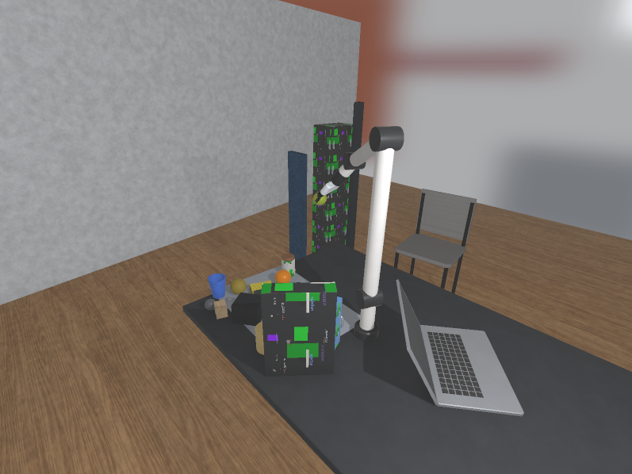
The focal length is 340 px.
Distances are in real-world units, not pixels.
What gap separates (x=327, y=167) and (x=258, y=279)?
110.9 centimetres

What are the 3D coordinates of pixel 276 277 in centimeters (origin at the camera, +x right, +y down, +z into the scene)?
(-17.2, 17.2, 145.6)

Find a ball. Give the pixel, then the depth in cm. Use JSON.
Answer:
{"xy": [238, 286], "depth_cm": 137.3}

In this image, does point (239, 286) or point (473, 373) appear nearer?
point (473, 373)

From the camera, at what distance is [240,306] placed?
47.54 inches

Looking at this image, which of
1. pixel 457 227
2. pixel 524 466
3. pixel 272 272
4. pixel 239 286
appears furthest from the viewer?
pixel 457 227

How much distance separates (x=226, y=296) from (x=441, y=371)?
853mm

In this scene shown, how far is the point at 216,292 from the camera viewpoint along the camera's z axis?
1364 mm

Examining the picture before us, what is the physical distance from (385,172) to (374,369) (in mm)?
602

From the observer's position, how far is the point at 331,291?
913 mm

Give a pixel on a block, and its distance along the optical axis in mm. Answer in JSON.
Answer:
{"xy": [220, 309], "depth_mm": 1251}

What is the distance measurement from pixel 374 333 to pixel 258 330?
1.287ft

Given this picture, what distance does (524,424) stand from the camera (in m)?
0.889

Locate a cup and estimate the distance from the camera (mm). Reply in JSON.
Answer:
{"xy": [217, 284], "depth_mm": 1345}

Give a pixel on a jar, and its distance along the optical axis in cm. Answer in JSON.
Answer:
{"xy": [289, 263], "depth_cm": 150.4}

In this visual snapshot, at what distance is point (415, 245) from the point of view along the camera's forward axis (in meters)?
2.687

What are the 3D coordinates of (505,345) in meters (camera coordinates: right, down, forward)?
(0.646, 0.373, 1.158)

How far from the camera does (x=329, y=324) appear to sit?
953mm

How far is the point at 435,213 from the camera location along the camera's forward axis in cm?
274.5

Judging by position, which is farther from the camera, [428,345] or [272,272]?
[272,272]

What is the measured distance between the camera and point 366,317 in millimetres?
1146
